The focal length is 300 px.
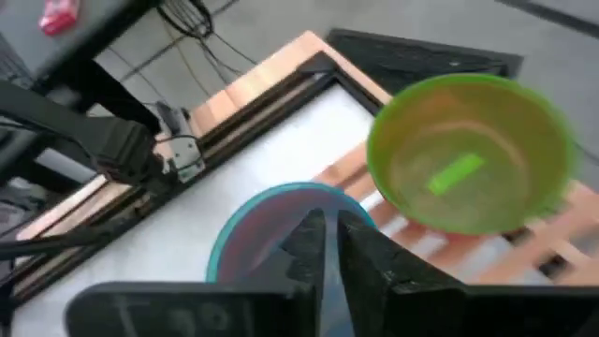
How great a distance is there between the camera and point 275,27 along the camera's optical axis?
2.141 meters

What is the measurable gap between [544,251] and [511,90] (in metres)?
0.105

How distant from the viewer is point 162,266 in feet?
1.599

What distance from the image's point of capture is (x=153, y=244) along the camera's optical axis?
0.515 metres

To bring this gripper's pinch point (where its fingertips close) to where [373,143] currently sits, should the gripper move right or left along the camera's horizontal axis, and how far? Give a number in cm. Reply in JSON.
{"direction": "right", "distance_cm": 3.9}

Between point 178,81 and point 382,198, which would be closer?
point 382,198

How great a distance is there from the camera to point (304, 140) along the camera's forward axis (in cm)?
51.6

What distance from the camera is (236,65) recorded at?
2010mm

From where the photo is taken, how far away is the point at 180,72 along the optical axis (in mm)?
2096

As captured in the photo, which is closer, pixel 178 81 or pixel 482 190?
pixel 482 190

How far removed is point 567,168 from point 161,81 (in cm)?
233.8

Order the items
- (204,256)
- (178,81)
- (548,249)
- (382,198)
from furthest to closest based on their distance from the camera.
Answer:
1. (178,81)
2. (204,256)
3. (382,198)
4. (548,249)

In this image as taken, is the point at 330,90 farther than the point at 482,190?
Yes

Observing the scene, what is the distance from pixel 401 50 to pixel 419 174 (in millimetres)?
796

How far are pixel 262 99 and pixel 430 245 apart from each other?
0.439 metres

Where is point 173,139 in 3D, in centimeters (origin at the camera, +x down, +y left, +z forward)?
(-5.8, 24.5, 57.1)

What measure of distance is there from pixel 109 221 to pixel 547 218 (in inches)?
24.34

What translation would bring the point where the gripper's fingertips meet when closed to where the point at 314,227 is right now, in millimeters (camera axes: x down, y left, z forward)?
(-2, 7, -22)

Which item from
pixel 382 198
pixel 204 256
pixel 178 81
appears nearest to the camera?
pixel 382 198

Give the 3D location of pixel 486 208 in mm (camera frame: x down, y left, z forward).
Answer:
(25, -120, 198)

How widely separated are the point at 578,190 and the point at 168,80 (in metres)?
2.294

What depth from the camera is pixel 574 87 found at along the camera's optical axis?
1.279m

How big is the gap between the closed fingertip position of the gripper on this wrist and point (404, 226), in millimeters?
137

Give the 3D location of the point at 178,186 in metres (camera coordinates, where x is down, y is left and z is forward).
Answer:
(0.028, 0.223, 0.540)

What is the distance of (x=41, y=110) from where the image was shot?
40.2 cm

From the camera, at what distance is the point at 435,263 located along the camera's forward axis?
8.23 inches

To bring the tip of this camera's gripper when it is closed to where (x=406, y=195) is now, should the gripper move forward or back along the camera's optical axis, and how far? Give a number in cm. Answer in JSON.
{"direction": "forward", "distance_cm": 11.1}
